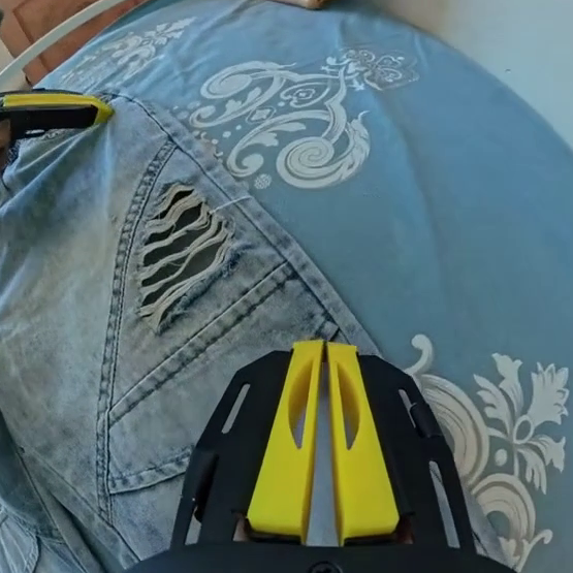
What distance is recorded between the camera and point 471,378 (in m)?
0.190

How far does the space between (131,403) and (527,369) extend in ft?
1.091

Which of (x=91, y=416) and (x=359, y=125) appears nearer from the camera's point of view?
(x=91, y=416)

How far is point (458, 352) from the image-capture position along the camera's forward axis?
19.8 centimetres

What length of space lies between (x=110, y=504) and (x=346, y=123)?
1.365 ft

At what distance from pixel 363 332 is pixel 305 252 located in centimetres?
7.9

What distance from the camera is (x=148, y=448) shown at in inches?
7.26

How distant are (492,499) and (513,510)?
30mm

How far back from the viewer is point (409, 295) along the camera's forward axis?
0.217m

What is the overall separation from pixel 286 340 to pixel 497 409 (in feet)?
0.596

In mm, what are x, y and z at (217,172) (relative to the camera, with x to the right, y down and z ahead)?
(-65, -108, 266)

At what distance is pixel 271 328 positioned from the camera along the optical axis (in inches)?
8.42

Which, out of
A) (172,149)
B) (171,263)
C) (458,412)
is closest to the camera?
(458,412)

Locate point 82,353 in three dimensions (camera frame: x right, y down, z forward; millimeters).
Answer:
(-176, 46, 211)

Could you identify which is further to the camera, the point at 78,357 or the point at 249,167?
the point at 249,167

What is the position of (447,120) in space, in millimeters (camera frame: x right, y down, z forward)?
(180, -209, 291)

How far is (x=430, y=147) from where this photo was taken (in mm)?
273

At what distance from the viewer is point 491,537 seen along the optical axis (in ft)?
0.455

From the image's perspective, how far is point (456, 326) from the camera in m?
0.206

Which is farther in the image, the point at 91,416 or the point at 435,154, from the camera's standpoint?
the point at 435,154

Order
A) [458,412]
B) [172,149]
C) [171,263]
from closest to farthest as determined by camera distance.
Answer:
[458,412], [171,263], [172,149]

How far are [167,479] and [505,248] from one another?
354 millimetres

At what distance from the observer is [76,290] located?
9.15 inches
